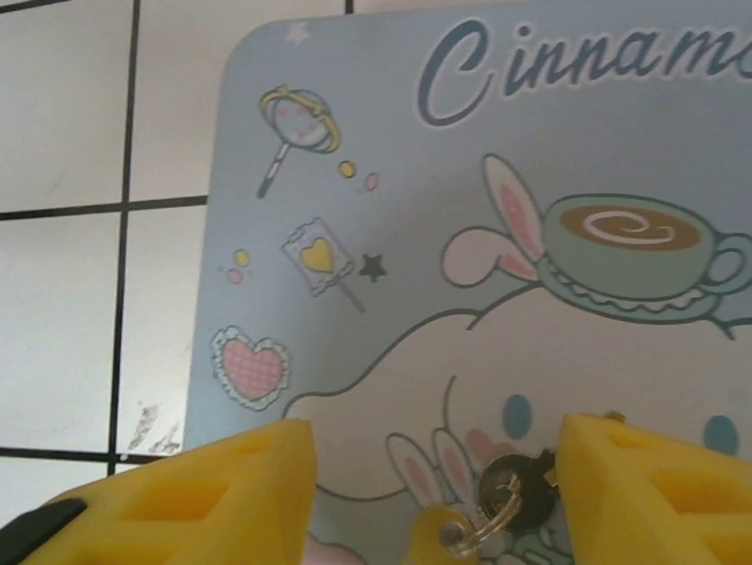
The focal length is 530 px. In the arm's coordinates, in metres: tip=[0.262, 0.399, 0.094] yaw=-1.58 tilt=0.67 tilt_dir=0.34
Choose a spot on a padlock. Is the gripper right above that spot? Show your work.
Padlock: pixel (518, 477)
Spot straight below the gripper: (447, 436)
Offset right in the picture ≈ 0.013 m
Offset up in the picture ≈ -0.007 m
Picture right, in the arm's axes = (cos(yaw), sin(yaw)) = (cos(-1.58), sin(-1.58)) = (-0.009, -1.000)
Picture up, in the arm's axes = (-sin(yaw), cos(yaw)) = (1.000, -0.009)
Move = offset right * picture right + offset up * picture up = 0.013 * (-0.009, -1.000) + (-0.007) * (1.000, -0.009) = (-0.007, -0.013) m
Goal = tip + move = (0.262, 0.399) + (-0.007, -0.013) = (0.255, 0.386) m
Length of the move = sqrt((-0.007)^2 + (-0.013)^2) = 0.015 m
Lined up (within 0.02 m)? 0.015 < 0.02, so yes
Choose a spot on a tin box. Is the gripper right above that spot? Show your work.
Tin box: pixel (401, 192)
Spot straight below the gripper: (447, 436)
Offset right in the picture ≈ -0.007 m
Offset up in the picture ≈ 0.048 m
Picture right, in the arm's axes = (cos(yaw), sin(yaw)) = (cos(-1.58), sin(-1.58)) = (-0.009, -1.000)
Picture up, in the arm's axes = (-sin(yaw), cos(yaw)) = (1.000, -0.009)
Move = offset right * picture right + offset up * picture up = -0.007 * (-0.009, -1.000) + 0.048 * (1.000, -0.009) = (0.048, 0.007) m
Goal = tip + move = (0.262, 0.399) + (0.048, 0.007) = (0.310, 0.406) m
Length of the move = sqrt(0.048^2 + 0.007^2) = 0.049 m
Lined up (within 0.02 m)? 0.049 >= 0.02, so no
